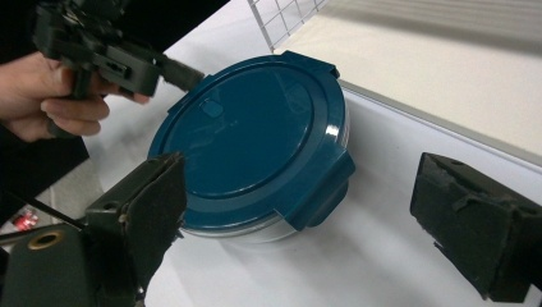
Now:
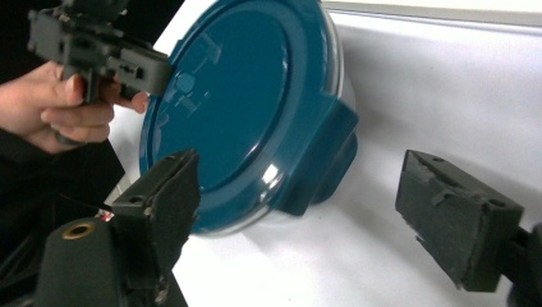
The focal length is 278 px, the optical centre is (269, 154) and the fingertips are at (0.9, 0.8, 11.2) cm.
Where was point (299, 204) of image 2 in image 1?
[302, 222]
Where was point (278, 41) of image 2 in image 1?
[304, 101]
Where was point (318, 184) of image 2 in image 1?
[316, 212]
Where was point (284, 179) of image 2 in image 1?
[294, 201]
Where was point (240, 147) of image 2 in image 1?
[258, 170]
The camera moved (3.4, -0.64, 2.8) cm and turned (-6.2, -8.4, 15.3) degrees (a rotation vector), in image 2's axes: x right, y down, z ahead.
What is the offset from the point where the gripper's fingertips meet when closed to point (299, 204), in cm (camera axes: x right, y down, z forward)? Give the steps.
Same point in image 1: (302, 222)
Lens distortion: small
Without the rotation = (302, 222) rotated by (6.2, 8.4, -15.3) degrees = (356, 176)
Shift in x = 356 - 299 = 57 px
Pixels from centre = 356 - 269 = 87 px
Depth = (focal length × move right - pixels from centre × move ahead) / shift = (278 × 3.4 - 87 × 2.8) / 57 = (945.2 - 243.6) / 57 = 701.6 / 57 = 12.3 cm
Right of the camera = (x - centre x) × depth / focal length = (299 - 269) × 12.3 / 278 = 1.3 cm
Down from the camera = (y - centre y) × depth / focal length = (204 - 154) × 12.3 / 278 = 2.2 cm
From the fingertips = (right, down, depth) - fingertips = (1.3, 2.2, 12.3) - (0.9, 0.8, 11.2) = (0.4, 1.4, 1.1) cm
Is that point where the fingertips would close? maybe
